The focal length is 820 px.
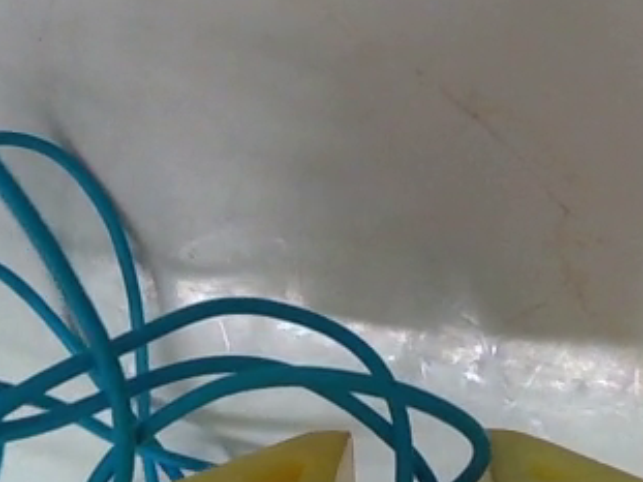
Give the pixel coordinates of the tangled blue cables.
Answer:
(19, 143)

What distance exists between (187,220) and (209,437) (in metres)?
0.035

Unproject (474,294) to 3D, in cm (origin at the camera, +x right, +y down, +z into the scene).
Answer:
(2.0, 0.7, 10.7)

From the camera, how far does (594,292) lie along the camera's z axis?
0.340 feet

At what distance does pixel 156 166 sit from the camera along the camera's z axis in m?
0.110

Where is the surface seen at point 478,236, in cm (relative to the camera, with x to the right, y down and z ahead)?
(2.0, -0.1, 10.4)

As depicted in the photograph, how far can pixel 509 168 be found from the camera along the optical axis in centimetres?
10.0

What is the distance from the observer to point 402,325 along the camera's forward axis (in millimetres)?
112

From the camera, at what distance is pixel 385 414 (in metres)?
0.119

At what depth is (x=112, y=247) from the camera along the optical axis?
0.383ft

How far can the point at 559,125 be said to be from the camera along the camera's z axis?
9.6cm

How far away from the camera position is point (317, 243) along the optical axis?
0.110 metres

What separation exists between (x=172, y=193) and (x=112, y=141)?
1.0 cm

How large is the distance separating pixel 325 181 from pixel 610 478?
50mm

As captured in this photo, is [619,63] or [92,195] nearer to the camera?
[619,63]

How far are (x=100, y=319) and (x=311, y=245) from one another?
32 millimetres

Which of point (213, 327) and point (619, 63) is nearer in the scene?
point (619, 63)
